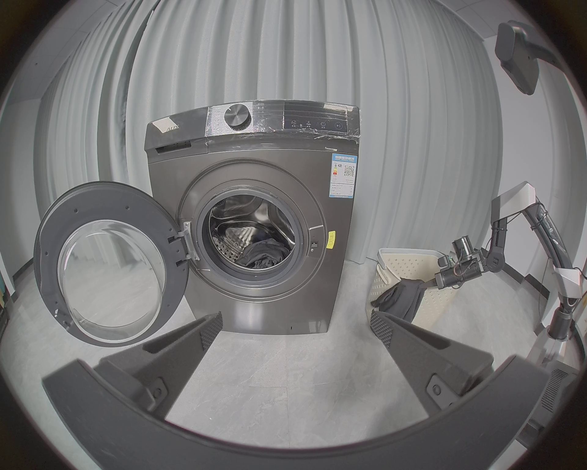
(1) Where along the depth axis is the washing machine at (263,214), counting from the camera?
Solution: Approximately 0.713m.
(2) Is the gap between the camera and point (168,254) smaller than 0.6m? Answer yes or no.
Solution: Yes.
